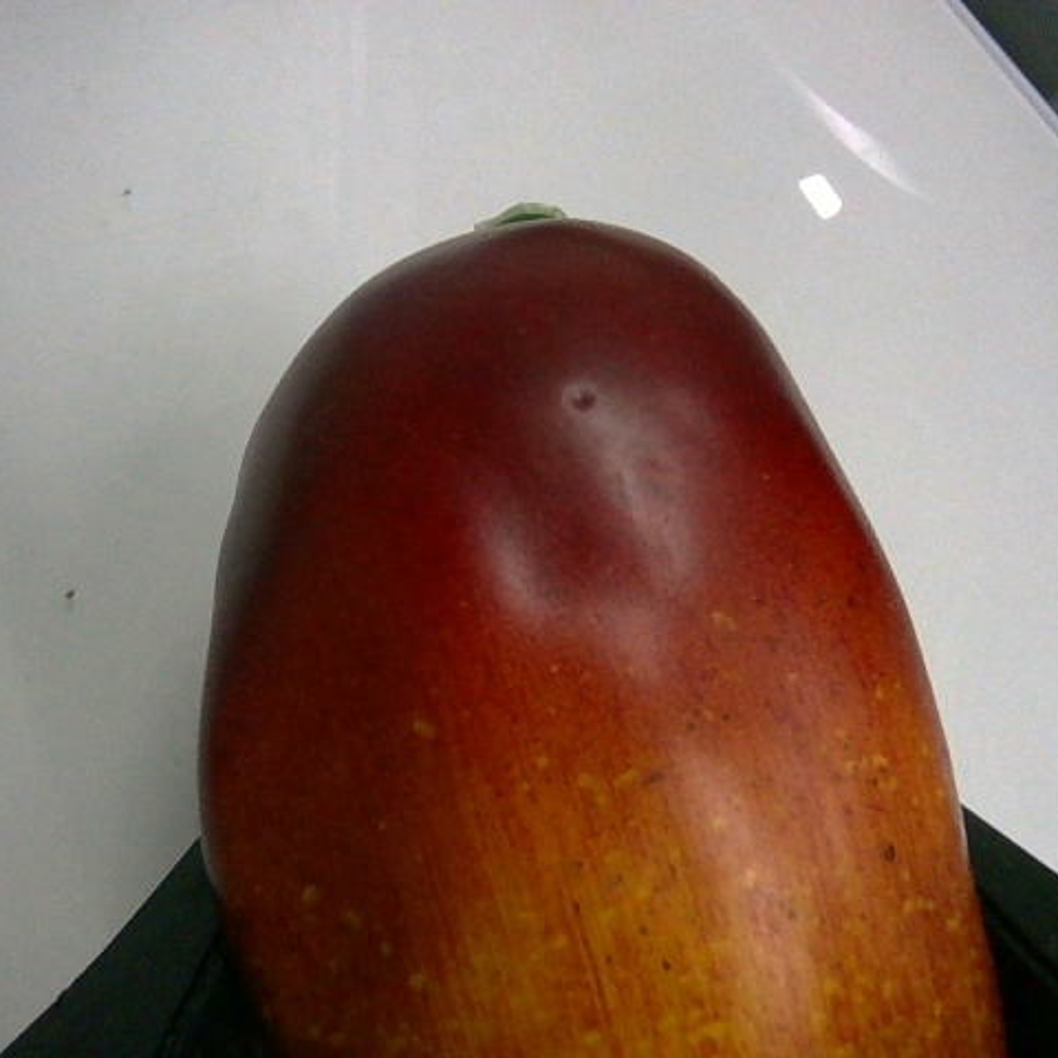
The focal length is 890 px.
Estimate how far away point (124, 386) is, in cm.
13.1
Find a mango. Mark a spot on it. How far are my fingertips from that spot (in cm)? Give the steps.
Where the fingertips would meet: pixel (574, 749), depth ≈ 10.0 cm
Mango: pixel (585, 706), depth ≈ 6.1 cm
Ahead = object depth − fingertip depth = 6.1 − 10.0 = -3.9 cm
Right of the fingertips ≈ -0.3 cm
Down from the fingertips ≈ -1.2 cm
Straight-line distance = √(ahead² + right² + down²) = √((-3.9)² + (-0.3)² + (-1.2)²) = 4.1 cm
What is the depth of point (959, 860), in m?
0.068
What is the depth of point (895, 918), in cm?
6.2
